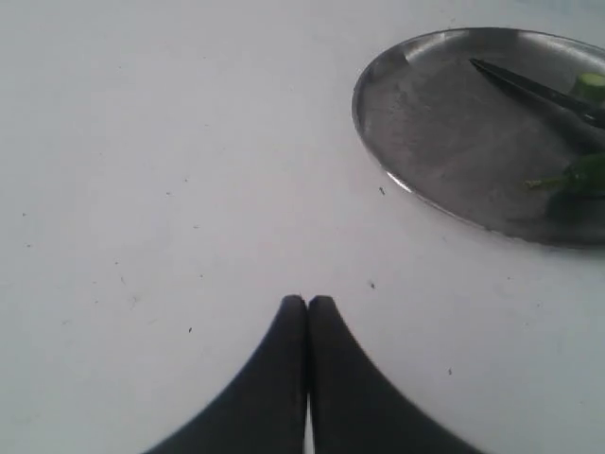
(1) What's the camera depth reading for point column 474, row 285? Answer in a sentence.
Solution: From the lens, point column 474, row 285 is about 25.7 centimetres away.
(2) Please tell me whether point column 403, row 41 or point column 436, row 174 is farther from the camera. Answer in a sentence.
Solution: Out of point column 403, row 41 and point column 436, row 174, the one further from the camera is point column 403, row 41.
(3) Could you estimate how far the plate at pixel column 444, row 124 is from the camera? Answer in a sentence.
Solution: The depth at the plate at pixel column 444, row 124 is 36.1 centimetres.
